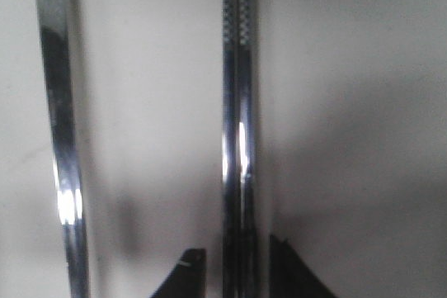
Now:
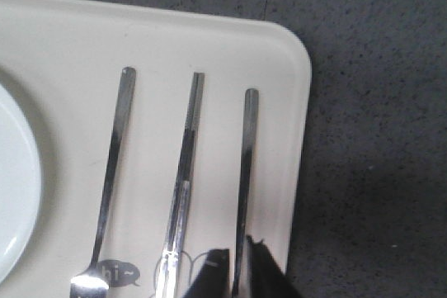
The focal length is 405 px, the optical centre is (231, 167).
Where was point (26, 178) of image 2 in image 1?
out of view
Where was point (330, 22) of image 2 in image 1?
out of view
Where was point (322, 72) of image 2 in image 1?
out of view
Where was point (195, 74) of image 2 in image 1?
out of view
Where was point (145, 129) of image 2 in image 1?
[130, 58]
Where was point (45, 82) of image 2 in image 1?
out of view
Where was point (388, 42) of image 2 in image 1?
out of view
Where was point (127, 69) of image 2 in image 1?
out of view
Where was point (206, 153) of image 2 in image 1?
[287, 98]
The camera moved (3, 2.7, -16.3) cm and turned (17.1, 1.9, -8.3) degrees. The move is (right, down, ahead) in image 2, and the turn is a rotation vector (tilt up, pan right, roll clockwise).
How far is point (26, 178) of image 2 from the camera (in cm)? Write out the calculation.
Same point in image 1: out of view, so can't triangulate
Depth by eye ≈ 27.2 cm
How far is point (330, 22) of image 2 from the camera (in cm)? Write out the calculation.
Same point in image 1: out of view, so can't triangulate
Depth by eye ≈ 28.6 cm
